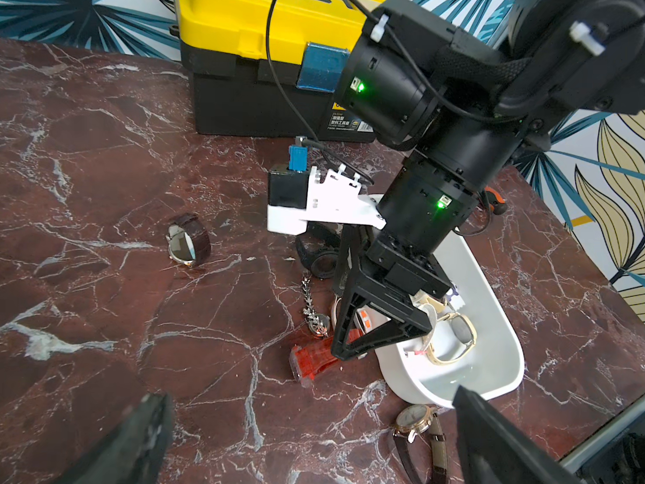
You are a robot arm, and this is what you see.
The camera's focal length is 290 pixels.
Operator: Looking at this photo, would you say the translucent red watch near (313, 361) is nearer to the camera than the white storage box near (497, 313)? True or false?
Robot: true
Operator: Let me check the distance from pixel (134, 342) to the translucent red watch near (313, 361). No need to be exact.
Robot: 17 cm
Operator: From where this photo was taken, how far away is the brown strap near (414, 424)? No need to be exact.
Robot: 29 cm
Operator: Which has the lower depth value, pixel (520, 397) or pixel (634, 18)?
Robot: pixel (634, 18)
